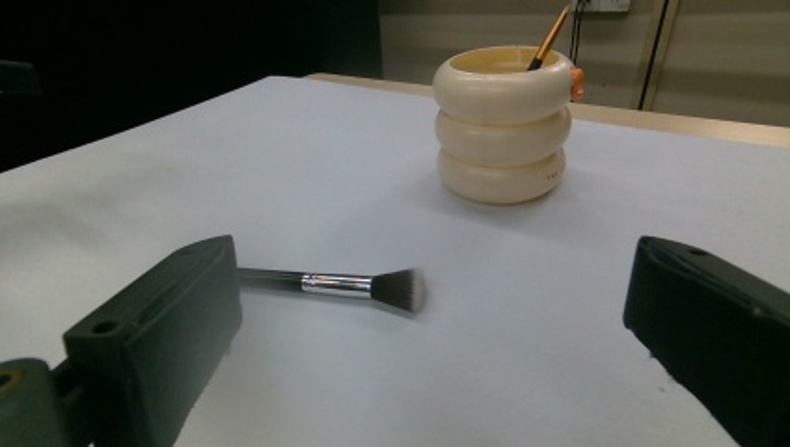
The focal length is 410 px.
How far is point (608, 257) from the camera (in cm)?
25.3
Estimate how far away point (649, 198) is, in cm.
30.0
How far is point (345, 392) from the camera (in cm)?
19.7
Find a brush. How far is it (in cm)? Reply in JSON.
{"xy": [395, 289], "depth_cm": 23.3}
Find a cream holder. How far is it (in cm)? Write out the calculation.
Position in the image: (503, 116)
Endpoints: (435, 125), (569, 125)
Apparent span = 569 - 435 = 134 px
Physical span ≈ 9.6 cm
Depth = focal length · physical span / apparent span = 410 · 9.6 / 134 = 29.4 cm
